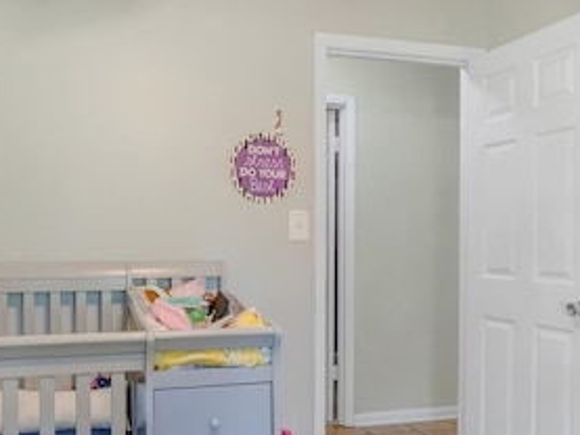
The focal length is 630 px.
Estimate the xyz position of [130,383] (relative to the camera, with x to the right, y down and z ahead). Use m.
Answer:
(-0.52, 0.54, 2.01)

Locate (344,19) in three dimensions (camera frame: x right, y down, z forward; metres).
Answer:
(0.24, -0.86, 2.86)

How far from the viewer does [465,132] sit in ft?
9.92

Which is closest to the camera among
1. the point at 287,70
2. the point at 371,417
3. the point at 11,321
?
the point at 11,321

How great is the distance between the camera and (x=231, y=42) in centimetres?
271

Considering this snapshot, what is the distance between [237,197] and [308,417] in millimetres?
996

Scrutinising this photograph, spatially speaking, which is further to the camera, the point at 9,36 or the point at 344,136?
the point at 344,136

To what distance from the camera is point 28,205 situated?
2.43 metres

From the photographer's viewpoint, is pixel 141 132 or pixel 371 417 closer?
pixel 141 132

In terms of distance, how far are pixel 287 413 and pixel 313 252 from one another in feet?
2.31

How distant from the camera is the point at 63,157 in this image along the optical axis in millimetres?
2479

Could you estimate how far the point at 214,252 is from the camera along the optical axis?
8.71ft

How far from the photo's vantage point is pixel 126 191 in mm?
2550

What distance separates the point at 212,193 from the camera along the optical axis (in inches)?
105

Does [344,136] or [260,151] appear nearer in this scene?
[260,151]

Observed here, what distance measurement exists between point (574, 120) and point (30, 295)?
84.1 inches

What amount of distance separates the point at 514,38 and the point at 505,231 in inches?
34.3

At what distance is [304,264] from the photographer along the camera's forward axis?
276 cm

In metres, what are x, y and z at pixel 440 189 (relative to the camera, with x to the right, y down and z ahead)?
(0.92, -0.17, 3.94)

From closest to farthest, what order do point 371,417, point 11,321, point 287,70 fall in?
point 11,321 < point 287,70 < point 371,417

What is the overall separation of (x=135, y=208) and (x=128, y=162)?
7.3 inches

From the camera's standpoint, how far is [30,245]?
243 cm

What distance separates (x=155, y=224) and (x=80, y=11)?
0.88 m
